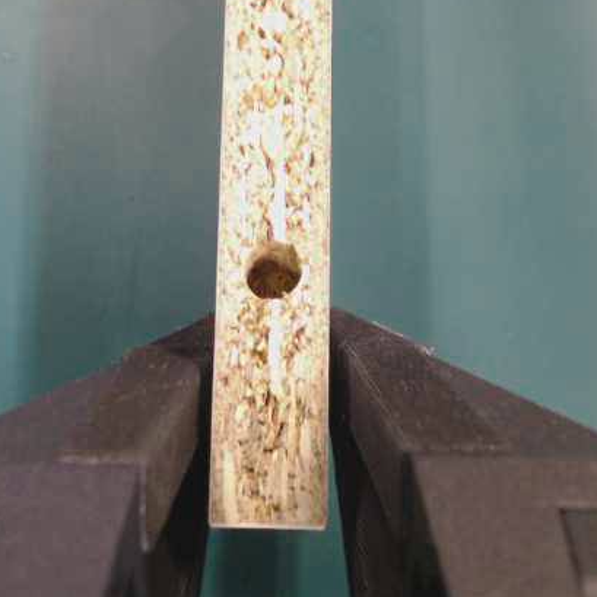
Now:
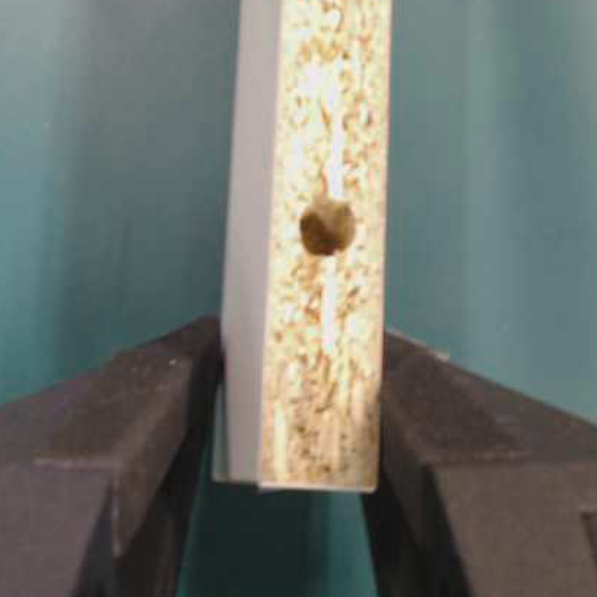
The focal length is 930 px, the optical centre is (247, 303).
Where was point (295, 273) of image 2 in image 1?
[241, 317]
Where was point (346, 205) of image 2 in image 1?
[292, 246]
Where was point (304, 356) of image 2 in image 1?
[252, 398]
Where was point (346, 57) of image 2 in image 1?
[288, 102]
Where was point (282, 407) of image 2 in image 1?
[231, 450]
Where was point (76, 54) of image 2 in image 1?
[40, 96]
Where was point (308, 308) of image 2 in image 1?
[255, 351]
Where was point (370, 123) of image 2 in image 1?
[312, 164]
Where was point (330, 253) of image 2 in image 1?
[277, 294]
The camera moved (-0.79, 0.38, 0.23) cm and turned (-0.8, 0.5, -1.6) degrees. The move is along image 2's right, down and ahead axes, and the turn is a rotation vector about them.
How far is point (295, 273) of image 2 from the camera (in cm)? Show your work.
Match in image 1: (241, 317)
Lens distortion: small
Without the rotation = (241, 317) rotated by (0.8, -0.5, 1.6) degrees = (233, 304)
Parallax in x = 233 - 295 = -62 px
Pixels from centre = 233 - 247 = -14 px
Depth = (focal length × move right - pixels from centre × move ahead) / parallax = (930 × (-0.79) - (-14) × 0.23) / (-62) = (-734.7 - (-3.22)) / (-62) = -731.48 / (-62) = 11.8 cm
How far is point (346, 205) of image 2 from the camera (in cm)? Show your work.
Match in image 1: (292, 246)
Lens distortion: small
Without the rotation = (292, 246) rotated by (0.8, -0.5, 1.6) degrees = (286, 234)
Parallax in x = 286 - 346 = -60 px
Pixels from centre = 286 - 247 = 39 px
Depth = (focal length × move right - pixels from centre × move ahead) / parallax = (930 × (-0.79) - 39 × 0.23) / (-60) = (-734.7 - 8.97) / (-60) = -743.67 / (-60) = 12.4 cm
